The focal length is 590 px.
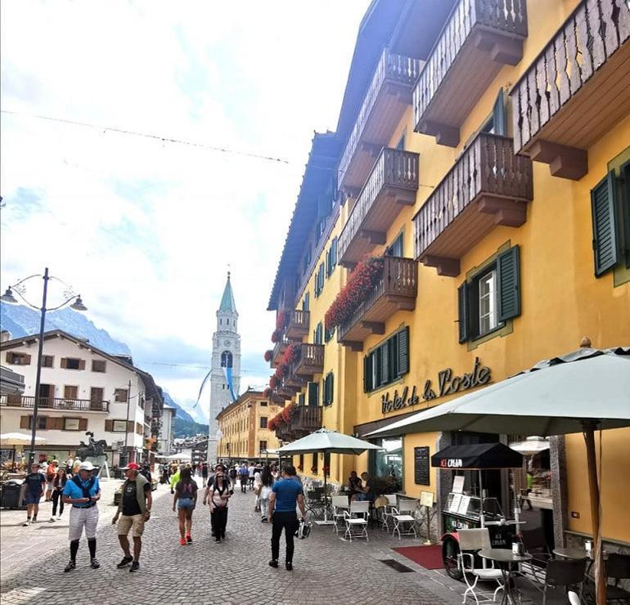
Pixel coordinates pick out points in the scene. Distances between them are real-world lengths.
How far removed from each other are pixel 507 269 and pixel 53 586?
8812 millimetres

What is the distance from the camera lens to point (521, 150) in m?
8.48

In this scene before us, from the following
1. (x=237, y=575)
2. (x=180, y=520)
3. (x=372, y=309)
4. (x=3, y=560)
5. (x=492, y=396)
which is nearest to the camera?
(x=3, y=560)

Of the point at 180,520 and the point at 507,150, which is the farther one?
the point at 180,520

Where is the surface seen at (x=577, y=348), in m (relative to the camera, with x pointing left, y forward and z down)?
(-3.71, 8.34, 0.65)

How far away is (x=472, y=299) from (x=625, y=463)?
5.47m

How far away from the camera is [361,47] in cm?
1848

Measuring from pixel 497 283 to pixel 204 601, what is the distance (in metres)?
7.18

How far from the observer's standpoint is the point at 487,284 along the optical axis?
1187 centimetres

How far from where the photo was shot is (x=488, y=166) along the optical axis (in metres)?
9.78

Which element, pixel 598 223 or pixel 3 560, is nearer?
pixel 3 560

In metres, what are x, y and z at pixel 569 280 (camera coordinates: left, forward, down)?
(-3.71, 8.60, -0.32)

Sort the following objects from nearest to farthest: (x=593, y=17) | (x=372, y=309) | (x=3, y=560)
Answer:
(x=3, y=560), (x=593, y=17), (x=372, y=309)

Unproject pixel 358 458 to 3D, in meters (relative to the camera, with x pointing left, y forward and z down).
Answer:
(-1.59, 21.50, 5.68)

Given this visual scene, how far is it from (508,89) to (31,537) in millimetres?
10231

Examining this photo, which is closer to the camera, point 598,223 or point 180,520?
point 598,223

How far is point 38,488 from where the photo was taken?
15.6 metres

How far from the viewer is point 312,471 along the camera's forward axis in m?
30.4

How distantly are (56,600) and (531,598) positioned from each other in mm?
6365

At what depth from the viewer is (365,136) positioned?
60.8 ft

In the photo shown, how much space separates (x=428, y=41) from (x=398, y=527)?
11.8 meters

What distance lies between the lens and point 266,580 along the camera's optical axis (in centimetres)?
923

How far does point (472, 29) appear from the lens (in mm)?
10070
